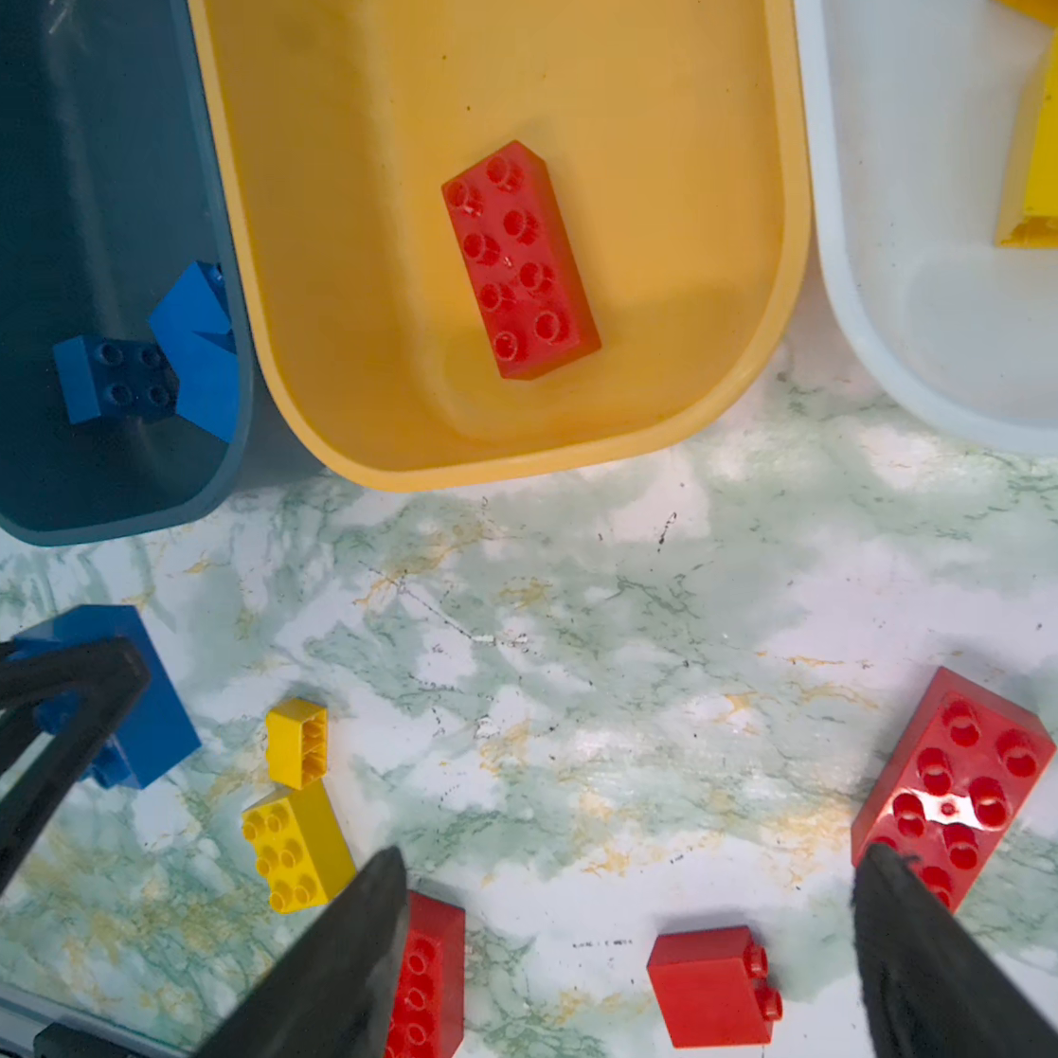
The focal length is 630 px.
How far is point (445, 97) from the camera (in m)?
0.23
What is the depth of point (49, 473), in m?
0.27
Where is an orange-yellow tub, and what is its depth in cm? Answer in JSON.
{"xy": [504, 470], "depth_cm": 17.1}
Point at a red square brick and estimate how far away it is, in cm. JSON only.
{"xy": [712, 986], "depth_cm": 22.6}
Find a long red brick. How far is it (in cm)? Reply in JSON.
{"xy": [952, 784], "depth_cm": 18.6}
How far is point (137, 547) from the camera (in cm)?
31.4
